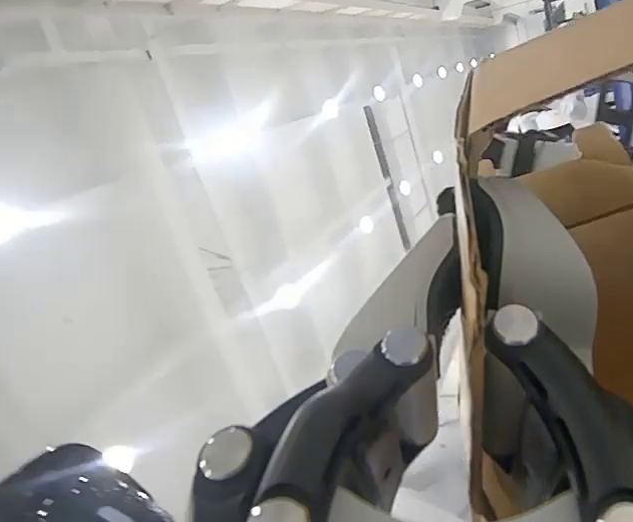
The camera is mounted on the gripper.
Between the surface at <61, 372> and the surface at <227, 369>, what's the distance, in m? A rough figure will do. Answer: 1.2m.
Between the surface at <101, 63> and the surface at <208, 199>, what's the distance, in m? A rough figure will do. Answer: 1.3m.
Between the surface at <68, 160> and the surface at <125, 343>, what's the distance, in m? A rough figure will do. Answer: 1.4m.
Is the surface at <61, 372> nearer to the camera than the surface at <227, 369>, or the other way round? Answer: The surface at <61, 372>.
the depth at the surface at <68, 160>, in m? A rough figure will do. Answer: 3.9m.
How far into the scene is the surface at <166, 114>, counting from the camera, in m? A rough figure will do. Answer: 4.4m.
